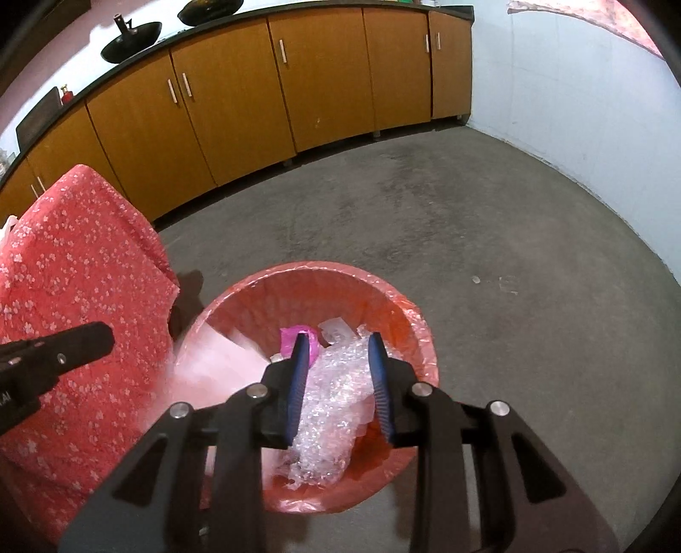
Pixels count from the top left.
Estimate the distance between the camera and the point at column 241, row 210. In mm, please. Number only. 946
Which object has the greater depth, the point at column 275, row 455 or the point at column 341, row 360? point at column 341, row 360
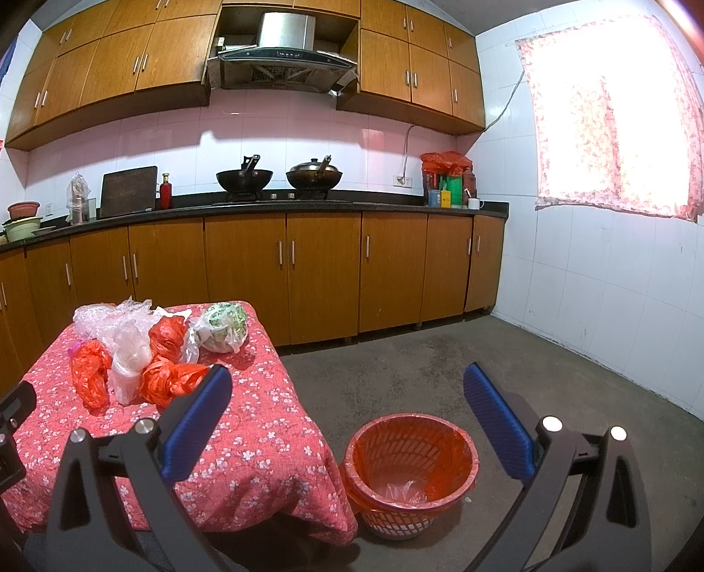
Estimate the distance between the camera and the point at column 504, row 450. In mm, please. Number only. 75
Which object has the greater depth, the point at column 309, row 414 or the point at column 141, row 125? point at column 141, row 125
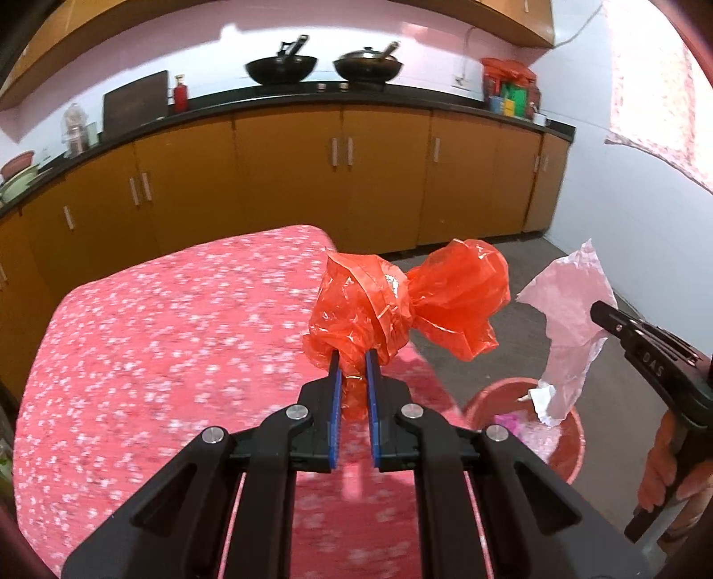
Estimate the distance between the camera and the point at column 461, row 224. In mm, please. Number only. 1318
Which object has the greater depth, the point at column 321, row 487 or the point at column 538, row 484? point at column 321, row 487
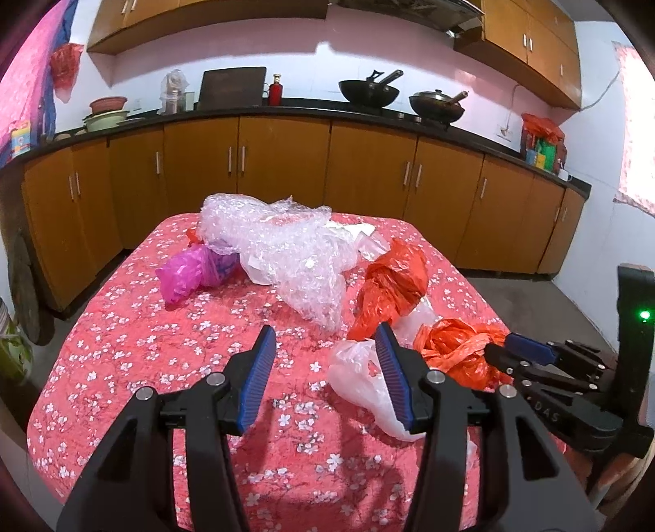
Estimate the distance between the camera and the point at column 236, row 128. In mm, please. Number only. 877
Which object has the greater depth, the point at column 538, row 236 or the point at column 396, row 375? point at column 538, row 236
